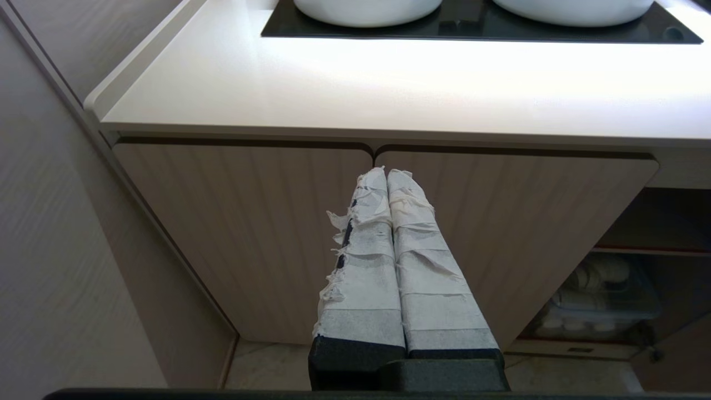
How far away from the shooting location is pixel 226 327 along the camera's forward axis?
1204 millimetres

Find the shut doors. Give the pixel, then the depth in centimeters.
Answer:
[250,222], 70.0 centimeters

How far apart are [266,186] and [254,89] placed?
0.16m

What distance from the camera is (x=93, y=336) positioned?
2.105ft

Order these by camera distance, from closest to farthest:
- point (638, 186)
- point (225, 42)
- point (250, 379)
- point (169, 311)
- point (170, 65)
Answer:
point (638, 186)
point (170, 65)
point (225, 42)
point (169, 311)
point (250, 379)

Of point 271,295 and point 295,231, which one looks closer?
point 295,231

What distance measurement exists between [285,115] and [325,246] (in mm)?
309

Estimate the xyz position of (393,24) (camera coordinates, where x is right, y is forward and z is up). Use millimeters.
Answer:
(75, 703, 353)

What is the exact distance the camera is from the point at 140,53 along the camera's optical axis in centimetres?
61.9

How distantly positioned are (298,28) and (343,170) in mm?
360

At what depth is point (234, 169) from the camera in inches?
23.14

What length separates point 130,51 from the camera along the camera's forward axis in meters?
0.68

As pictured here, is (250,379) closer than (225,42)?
No

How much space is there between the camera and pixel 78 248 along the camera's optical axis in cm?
59.6

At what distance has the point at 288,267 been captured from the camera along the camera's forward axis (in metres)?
0.83

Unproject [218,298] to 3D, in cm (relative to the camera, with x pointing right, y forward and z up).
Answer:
(-37.7, 99.4, -25.7)

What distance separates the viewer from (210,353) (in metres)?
1.10

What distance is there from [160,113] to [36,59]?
0.17m
